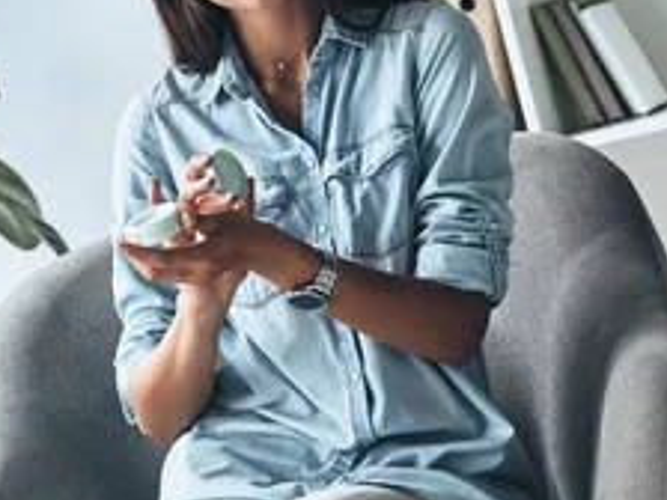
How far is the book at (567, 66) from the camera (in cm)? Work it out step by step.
Edges: (531, 6), (590, 128)
Actual size ≈ 20.7 cm
Size in the image = √((590 - 531)² + (128 - 6)²) = 136 px
Focal length ≈ 2180 px
Distance from the camera = focal length × actual size / size in the image = 2180 × 20.7 / 136 = 331.8 cm
